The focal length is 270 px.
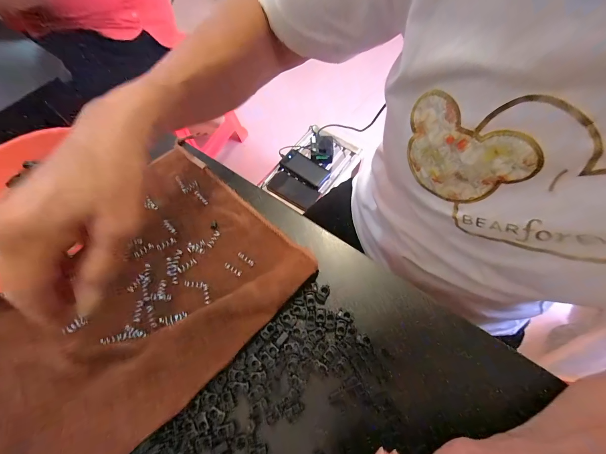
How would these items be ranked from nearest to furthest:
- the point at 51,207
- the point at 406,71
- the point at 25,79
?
the point at 51,207
the point at 406,71
the point at 25,79

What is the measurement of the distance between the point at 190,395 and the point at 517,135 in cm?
30.7

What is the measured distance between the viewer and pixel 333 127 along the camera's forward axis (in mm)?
898

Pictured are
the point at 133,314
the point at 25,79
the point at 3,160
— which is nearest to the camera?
the point at 133,314

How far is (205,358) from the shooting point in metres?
0.22

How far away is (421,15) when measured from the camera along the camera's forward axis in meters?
0.18

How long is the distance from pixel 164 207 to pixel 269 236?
126mm

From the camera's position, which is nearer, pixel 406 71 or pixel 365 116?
pixel 406 71

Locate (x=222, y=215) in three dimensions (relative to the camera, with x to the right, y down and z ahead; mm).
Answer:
(-88, -13, 290)

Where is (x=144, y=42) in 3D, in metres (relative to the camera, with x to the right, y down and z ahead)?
(-0.430, -0.500, 0.719)

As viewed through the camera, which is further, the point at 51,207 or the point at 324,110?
the point at 324,110

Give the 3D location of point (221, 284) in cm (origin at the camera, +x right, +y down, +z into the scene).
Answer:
(-7.8, 5.5, 25.5)

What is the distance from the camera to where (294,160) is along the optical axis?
2.735 feet

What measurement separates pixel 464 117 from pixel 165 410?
314mm

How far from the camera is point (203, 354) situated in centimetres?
22.1

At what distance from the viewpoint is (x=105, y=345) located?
0.763 feet

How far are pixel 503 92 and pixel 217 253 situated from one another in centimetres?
26.6

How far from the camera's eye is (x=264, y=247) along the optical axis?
0.884 feet

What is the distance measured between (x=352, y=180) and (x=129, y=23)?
0.70m

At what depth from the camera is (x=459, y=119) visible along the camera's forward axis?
0.20 m

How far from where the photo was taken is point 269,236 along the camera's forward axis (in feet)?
0.90

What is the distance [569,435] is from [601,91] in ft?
0.68

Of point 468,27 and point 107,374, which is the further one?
point 107,374
